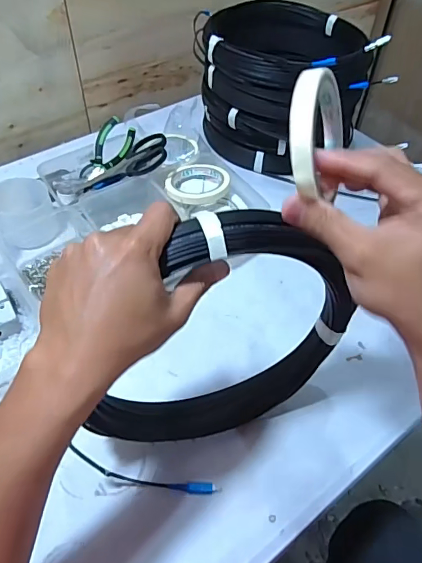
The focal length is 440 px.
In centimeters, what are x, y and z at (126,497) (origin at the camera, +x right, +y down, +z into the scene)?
(-8.8, 22.6, 46.5)

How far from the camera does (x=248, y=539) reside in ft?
1.43

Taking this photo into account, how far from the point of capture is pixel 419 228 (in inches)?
10.15

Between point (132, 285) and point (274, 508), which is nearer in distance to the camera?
point (132, 285)

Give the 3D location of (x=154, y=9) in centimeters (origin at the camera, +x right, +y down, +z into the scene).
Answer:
(-12.2, -58.7, 95.8)

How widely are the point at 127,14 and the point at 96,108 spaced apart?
0.654ft

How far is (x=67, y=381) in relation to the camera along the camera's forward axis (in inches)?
10.89

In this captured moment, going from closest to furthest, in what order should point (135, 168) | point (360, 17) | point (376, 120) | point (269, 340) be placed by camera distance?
point (269, 340), point (135, 168), point (360, 17), point (376, 120)

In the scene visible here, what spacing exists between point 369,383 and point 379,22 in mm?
1260

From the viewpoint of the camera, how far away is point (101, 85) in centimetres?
96.7

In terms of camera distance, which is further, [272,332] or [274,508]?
[272,332]

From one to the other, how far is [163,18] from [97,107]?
0.802 feet

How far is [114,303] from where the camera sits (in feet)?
0.94

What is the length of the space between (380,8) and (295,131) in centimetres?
136.6

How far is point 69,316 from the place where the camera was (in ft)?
0.95

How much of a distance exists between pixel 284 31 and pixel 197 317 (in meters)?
0.55

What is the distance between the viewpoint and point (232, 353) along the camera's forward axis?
58.1cm

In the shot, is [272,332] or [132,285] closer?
[132,285]

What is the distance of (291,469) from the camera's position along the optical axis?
1.581 ft

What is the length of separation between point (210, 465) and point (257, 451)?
0.181 ft

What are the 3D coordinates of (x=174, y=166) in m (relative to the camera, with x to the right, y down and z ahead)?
(-0.059, -0.186, 0.717)

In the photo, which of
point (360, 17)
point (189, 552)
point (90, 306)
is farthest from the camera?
point (360, 17)

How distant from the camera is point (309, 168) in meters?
0.27
